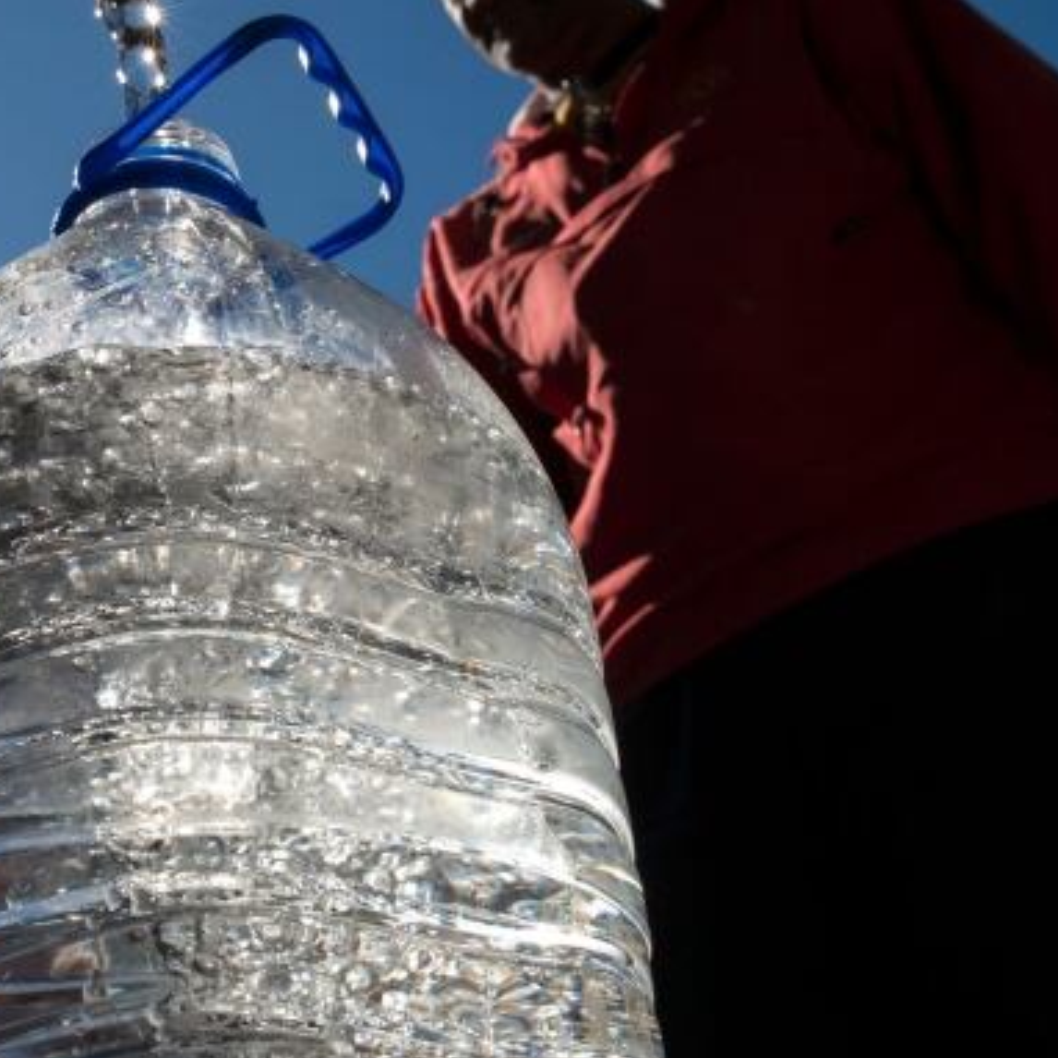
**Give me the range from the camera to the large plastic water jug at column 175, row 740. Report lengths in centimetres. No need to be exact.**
65 centimeters

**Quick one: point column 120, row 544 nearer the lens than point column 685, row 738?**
yes

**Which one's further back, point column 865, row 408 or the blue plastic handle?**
point column 865, row 408

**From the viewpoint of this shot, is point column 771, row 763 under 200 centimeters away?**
yes

